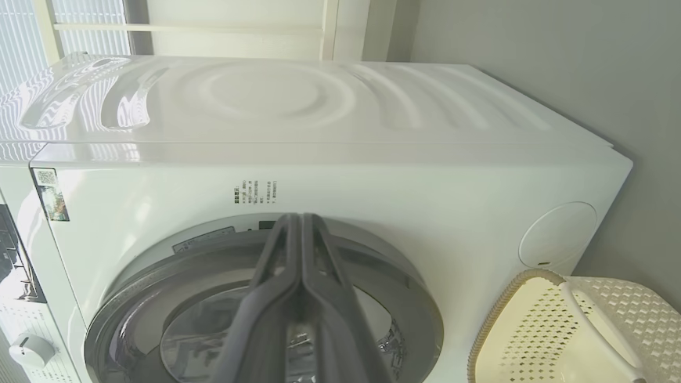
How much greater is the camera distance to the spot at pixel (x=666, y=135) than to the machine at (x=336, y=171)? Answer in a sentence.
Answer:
The spot at pixel (x=666, y=135) sits deeper in the scene than the machine at (x=336, y=171), by 7.3 centimetres.
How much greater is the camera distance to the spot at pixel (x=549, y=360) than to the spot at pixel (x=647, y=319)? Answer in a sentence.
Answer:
The spot at pixel (x=549, y=360) sits deeper in the scene than the spot at pixel (x=647, y=319), by 19.6 centimetres.
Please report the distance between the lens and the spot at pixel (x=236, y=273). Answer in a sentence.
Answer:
The camera is separated from the spot at pixel (x=236, y=273) by 42.2 centimetres.
